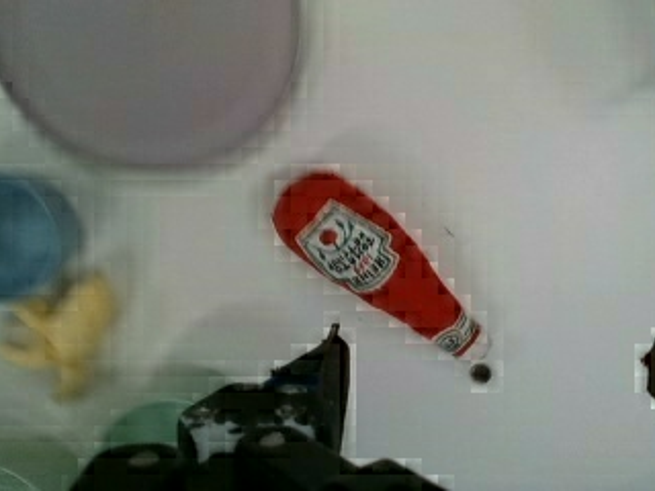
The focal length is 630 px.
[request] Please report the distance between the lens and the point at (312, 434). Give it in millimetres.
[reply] Somewhere near 108 mm.
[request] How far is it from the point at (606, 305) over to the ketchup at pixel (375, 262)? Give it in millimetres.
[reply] Straight line: 187 mm.
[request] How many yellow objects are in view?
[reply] There is one yellow object.
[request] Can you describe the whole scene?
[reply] A red, bottle-shaped item with a pale label lies on a white surface, with part of a dark gripper at the bottom of the view. Toward the left are a large pale round object, a blue round object, a yellow item and some greenish round shapes. The right side is mostly bare, apart from a small dark shape at the edge.
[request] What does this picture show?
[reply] A robot's wrist camera looks down at a white surface with a red bottle-shaped item and several blurry, colourful objects around it.
